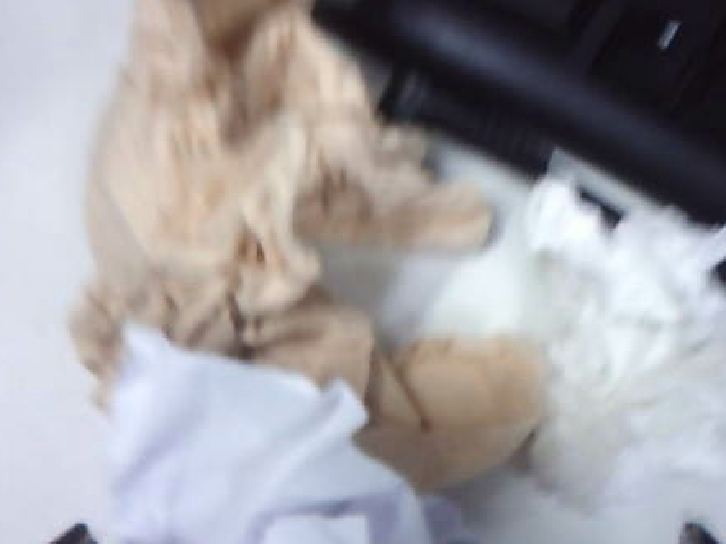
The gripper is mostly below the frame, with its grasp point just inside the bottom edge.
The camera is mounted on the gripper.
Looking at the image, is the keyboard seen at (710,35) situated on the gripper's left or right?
right
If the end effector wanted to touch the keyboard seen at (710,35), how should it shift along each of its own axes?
6.0 cm right; 3.7 cm up; 9.5 cm forward
